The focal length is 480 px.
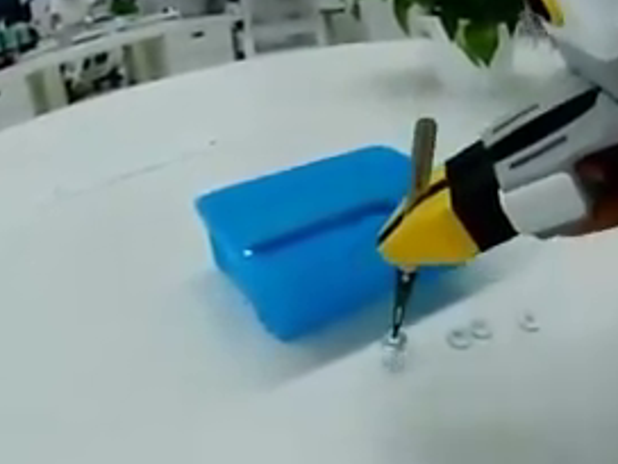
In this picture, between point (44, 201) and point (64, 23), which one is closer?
point (44, 201)

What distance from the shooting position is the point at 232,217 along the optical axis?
34.7 centimetres

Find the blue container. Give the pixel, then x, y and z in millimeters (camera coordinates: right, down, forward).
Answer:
(303, 235), at (-4, 3, 372)

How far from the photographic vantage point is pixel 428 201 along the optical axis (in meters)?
0.20

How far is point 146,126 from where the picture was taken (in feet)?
2.32

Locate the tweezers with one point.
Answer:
[403,296]

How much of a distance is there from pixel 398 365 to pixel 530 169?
13.8 cm

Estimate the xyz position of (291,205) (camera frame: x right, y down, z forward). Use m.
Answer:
(-0.013, -0.020, 0.369)

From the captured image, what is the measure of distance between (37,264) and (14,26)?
5.38m

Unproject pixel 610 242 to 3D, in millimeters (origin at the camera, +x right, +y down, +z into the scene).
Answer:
(254, 0, 350)

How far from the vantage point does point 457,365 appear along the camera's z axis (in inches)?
9.95

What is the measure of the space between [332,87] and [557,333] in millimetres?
626

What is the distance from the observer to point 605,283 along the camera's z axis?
30.5 centimetres

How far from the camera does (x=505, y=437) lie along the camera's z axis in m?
0.21

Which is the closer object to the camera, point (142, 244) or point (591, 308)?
point (591, 308)

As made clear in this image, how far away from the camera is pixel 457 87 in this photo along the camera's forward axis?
30.28 inches

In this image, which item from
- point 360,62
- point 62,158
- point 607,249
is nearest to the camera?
point 607,249

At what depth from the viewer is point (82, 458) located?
0.686 ft

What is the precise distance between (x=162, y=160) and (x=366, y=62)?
1.911 ft
